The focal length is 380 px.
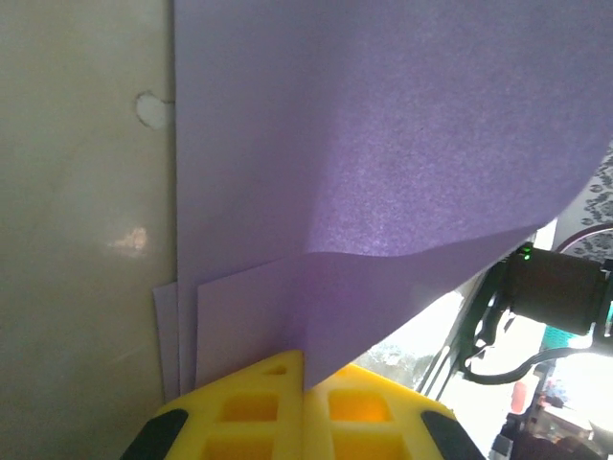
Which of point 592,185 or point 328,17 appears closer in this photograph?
point 328,17

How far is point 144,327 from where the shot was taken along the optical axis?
0.070 metres

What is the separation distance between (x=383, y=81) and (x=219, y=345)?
69 millimetres

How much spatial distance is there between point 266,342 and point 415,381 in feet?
0.518

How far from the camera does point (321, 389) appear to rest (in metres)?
0.072

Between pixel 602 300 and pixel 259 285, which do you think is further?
pixel 602 300

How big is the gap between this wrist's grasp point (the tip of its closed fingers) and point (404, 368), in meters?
0.118

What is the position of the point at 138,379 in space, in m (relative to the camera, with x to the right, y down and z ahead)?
(-0.031, 0.028, 0.071)

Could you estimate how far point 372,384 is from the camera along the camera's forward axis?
7.3 centimetres

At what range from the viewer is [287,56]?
0.076 metres

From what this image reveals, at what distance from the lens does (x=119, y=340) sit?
0.218 feet

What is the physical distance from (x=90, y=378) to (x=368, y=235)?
0.210 feet

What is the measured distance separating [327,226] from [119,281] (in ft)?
0.160

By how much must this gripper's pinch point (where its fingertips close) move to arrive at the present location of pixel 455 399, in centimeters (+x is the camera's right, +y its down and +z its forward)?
(12.9, 10.5, 22.0)

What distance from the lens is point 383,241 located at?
0.294 feet

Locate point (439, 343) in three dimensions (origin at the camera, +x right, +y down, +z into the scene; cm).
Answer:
(8.7, 6.9, 23.4)

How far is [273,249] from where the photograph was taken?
0.283ft

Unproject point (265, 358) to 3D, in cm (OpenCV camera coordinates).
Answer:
(-0.8, 2.9, 8.6)

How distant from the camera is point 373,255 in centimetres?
9.0

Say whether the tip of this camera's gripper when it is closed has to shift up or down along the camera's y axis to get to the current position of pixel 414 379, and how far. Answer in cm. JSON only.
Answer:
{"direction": "down", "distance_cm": 4.9}

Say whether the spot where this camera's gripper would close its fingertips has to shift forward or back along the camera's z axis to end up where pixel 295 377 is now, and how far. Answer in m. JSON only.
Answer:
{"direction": "back", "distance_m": 0.017}

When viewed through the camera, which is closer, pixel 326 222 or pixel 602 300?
pixel 326 222

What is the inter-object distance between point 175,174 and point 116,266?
1.9 cm

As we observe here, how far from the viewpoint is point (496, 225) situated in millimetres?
78

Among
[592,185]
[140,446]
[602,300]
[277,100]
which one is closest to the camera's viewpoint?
[140,446]

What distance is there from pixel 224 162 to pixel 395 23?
4.9 centimetres

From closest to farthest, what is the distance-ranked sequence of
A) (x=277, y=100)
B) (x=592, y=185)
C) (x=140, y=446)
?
(x=140, y=446) → (x=277, y=100) → (x=592, y=185)
